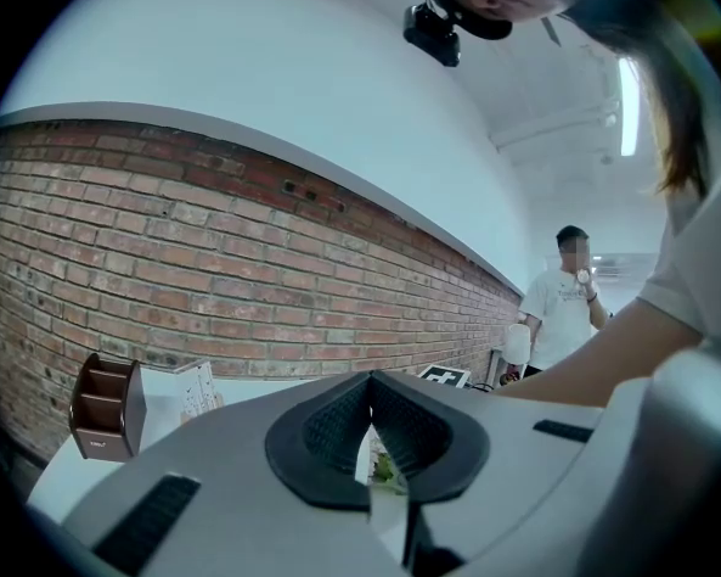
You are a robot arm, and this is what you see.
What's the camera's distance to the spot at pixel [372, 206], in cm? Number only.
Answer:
69.8
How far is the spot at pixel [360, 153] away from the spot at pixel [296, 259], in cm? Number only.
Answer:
39.1
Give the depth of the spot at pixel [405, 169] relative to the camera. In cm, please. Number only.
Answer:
60.8
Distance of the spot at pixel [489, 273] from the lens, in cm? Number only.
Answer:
137.8
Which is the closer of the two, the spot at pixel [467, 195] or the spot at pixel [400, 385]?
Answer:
spot at pixel [400, 385]
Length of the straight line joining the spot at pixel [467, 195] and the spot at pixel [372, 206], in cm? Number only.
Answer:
62.2
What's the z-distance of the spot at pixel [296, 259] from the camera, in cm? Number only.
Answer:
55.6
